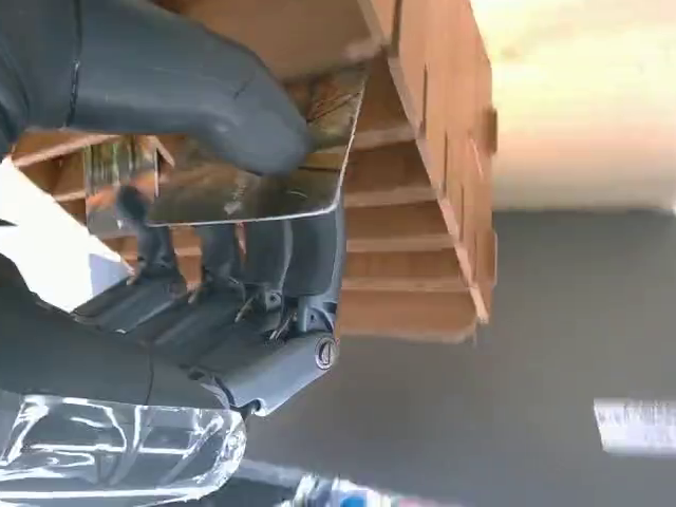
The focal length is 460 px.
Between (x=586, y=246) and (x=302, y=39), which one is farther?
(x=586, y=246)

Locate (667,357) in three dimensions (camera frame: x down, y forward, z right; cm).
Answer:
(6.9, 31.9, 21.6)

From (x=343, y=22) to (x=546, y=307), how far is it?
0.286m

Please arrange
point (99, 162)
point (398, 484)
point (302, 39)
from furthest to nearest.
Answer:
point (398, 484) → point (99, 162) → point (302, 39)

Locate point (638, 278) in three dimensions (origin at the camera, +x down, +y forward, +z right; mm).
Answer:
(18, 356, 221)

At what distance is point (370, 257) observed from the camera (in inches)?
8.76

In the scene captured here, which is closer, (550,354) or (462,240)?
(462,240)

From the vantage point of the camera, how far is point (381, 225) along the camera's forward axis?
197mm

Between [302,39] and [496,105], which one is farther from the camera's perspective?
[496,105]

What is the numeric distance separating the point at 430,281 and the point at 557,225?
0.237 metres

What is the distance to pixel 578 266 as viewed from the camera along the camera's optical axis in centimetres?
37.0

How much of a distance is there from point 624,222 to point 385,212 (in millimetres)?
282

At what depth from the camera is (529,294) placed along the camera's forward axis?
36.3 cm

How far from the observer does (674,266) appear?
356 mm

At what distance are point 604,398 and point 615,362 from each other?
0.028m

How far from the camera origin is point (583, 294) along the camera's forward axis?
356 millimetres

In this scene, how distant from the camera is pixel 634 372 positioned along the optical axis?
1.040 feet

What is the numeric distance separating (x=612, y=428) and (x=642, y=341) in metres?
0.068

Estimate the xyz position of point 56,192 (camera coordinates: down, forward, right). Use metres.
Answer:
(-0.032, 0.225, -0.146)

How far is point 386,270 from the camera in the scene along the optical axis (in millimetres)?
217

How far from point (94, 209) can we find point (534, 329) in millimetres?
303

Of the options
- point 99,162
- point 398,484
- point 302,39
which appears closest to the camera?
point 302,39

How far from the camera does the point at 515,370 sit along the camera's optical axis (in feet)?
1.087
